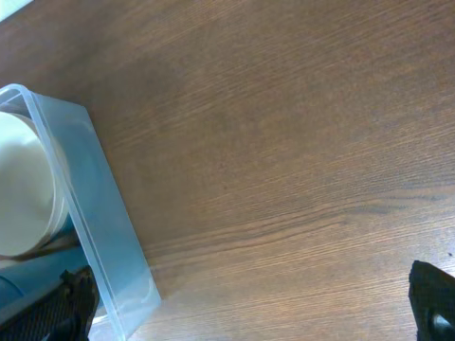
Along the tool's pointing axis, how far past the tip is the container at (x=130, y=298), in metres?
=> 0.188 m
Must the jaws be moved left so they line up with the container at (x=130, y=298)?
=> yes
